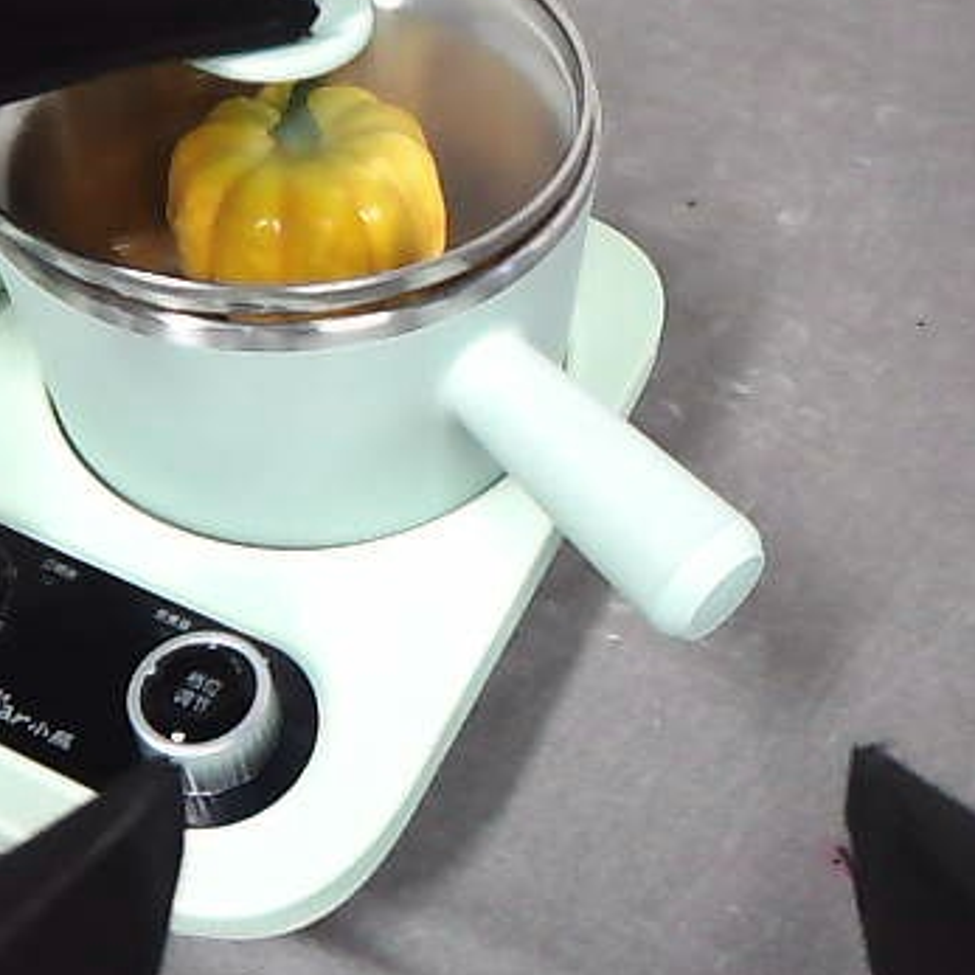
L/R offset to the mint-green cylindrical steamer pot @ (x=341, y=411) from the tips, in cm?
left 4.0cm
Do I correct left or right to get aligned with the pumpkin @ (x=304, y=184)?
left
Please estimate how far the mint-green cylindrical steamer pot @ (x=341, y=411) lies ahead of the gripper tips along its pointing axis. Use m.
about 0.179m
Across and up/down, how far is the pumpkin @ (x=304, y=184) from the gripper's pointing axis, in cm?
left 5.7cm, up 2.4cm
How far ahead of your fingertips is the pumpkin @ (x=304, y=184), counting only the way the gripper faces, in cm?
about 25.3cm
